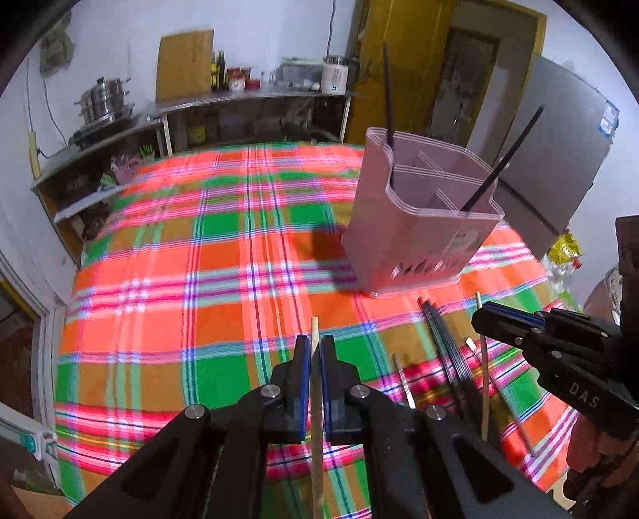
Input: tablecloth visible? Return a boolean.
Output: true
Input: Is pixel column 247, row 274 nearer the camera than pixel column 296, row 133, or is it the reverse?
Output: Pixel column 247, row 274 is in front.
